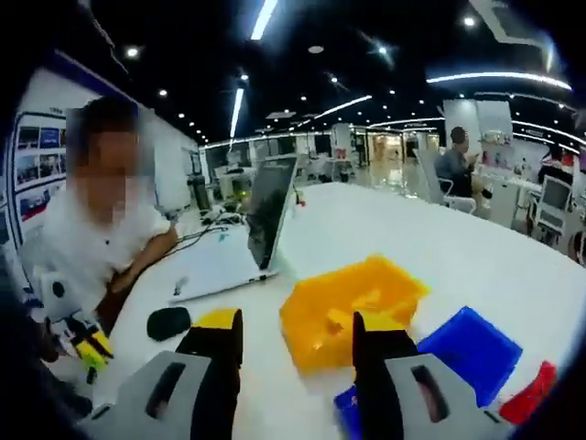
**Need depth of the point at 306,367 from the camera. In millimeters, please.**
Looks like 193 millimeters.

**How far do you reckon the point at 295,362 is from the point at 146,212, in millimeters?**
Roughly 610 millimeters in a straight line.

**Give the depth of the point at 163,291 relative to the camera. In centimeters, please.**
36 centimeters from the camera.

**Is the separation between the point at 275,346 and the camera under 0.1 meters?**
No

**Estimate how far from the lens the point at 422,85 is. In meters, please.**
Close to 2.77 meters.

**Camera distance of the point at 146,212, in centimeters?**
The point at 146,212 sits about 49 centimeters away.

